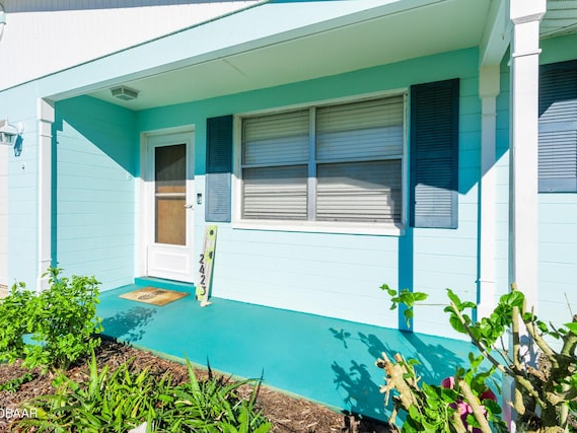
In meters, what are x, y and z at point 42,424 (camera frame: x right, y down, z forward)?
(-1.29, 1.09, 1.61)

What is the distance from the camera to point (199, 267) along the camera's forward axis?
3.86 m

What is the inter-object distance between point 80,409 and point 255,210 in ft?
8.41

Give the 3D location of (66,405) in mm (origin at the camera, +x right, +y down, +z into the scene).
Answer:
(-1275, 1080, 1766)

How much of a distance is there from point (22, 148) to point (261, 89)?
2.92m

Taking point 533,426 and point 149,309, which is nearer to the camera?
point 533,426

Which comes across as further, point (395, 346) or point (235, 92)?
point (235, 92)

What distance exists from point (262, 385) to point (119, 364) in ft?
3.71

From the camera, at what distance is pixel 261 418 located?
173 cm

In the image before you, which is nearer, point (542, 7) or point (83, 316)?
point (542, 7)

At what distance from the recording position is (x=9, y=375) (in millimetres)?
2205

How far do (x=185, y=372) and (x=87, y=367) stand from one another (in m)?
0.73

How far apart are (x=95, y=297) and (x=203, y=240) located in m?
1.69

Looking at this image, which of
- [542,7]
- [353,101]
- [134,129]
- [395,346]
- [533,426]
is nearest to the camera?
[533,426]

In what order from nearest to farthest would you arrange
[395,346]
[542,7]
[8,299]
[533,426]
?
1. [533,426]
2. [542,7]
3. [8,299]
4. [395,346]

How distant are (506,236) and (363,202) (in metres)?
1.26

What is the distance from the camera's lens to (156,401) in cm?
186

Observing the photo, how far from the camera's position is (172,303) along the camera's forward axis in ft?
12.1

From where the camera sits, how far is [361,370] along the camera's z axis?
2304 millimetres

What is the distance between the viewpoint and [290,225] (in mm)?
3586

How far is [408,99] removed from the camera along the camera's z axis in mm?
3039

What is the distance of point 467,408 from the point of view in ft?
4.20

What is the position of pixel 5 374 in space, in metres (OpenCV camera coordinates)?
(-2.05, 1.14, 2.22)
